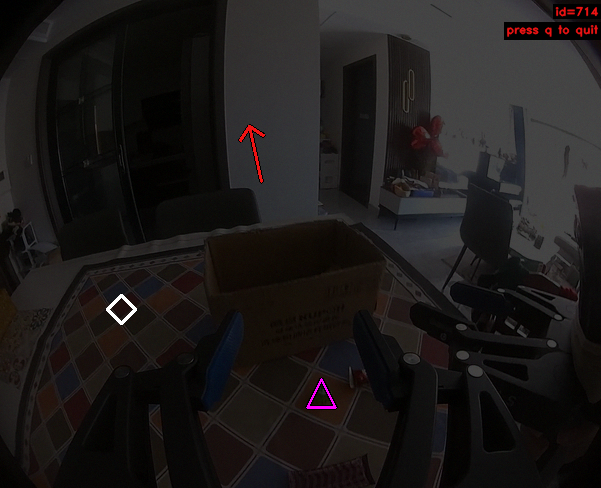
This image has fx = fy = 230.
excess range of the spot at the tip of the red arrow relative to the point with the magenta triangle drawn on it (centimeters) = 95.6
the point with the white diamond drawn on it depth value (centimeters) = 39.3
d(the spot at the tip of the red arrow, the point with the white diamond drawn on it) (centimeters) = 121.4
